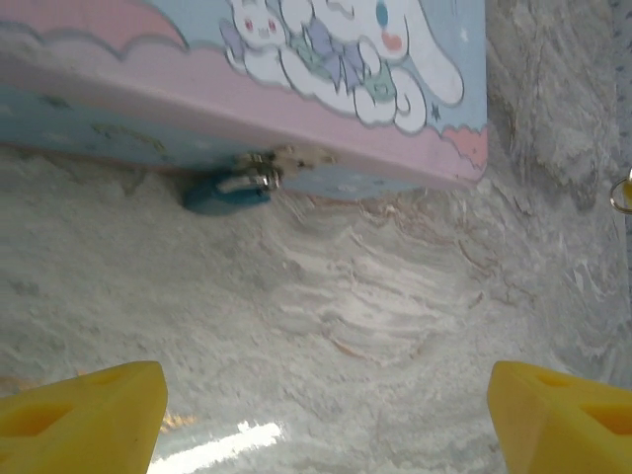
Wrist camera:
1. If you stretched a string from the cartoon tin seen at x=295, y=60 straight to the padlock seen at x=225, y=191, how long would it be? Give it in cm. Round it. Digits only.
5
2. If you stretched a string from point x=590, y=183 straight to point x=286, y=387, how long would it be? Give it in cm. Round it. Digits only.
50
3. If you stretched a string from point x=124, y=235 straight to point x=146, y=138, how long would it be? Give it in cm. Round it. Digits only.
5
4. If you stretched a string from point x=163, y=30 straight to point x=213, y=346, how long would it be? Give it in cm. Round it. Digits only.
12
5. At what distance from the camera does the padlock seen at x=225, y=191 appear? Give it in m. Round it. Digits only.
0.13
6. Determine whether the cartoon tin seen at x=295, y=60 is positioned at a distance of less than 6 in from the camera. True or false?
true
